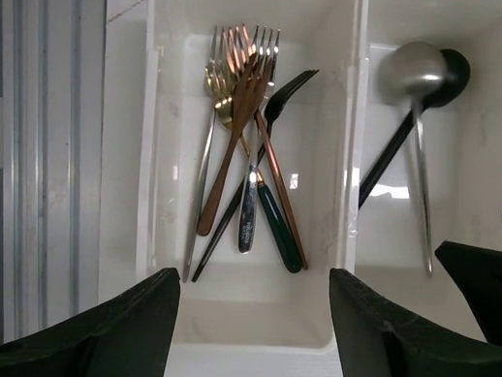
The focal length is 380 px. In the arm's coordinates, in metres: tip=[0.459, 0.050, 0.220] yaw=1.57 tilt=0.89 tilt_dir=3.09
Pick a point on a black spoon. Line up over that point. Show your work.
Black spoon: at (458, 67)
Going straight down, the gripper lands at: (246, 254)
Gap right in the picture ≈ 0.183 m
Gap up in the picture ≈ 0.159 m
Picture right, in the arm's axes = (cos(yaw), sin(yaw)) = (cos(1.57), sin(1.57)) = (0.001, 1.000)
Picture up, in the arm's axes = (-sin(yaw), cos(yaw)) = (-1.000, 0.001)
Move = gap right * picture right + gap up * picture up = 0.183 * (0.001, 1.000) + 0.159 * (-1.000, 0.001) = (-0.159, 0.183) m
New position = tip + move = (0.459, 0.050) + (-0.159, 0.183) = (0.300, 0.233) m
Length of the move = sqrt((-0.159)^2 + 0.183^2) = 0.242 m
Lined up before the move (within 0.02 m)? 0.242 >= 0.02, so no
